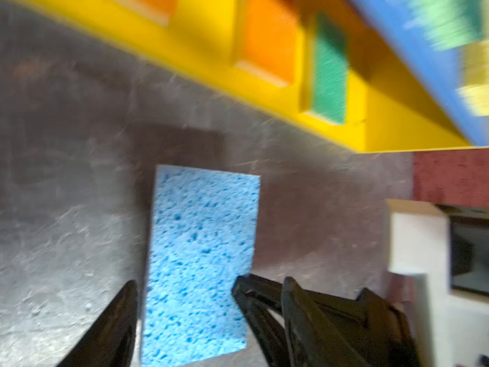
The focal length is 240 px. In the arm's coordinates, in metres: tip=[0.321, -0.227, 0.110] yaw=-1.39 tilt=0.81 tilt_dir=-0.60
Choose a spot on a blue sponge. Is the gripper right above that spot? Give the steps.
Blue sponge: at (201, 239)
Where the gripper would land: (145, 252)
Gap right in the image ~ 0.034 m
Gap up in the image ~ 0.005 m
Image right, in the arm's axes = (cos(yaw), sin(yaw)) = (cos(-1.39), sin(-1.39)) = (0.180, -0.984)
Image up, in the arm's axes = (-sin(yaw), cos(yaw)) = (0.984, 0.180)
Move = gap right * image right + gap up * image up = 0.034 * (0.180, -0.984) + 0.005 * (0.984, 0.180) = (0.011, -0.033) m
Target = tip + move = (0.321, -0.227) + (0.011, -0.033) = (0.332, -0.260) m
Distance to move = sqrt(0.011**2 + (-0.033)**2) = 0.035 m
Lined up (within 0.02 m)? 0.035 >= 0.02, so no
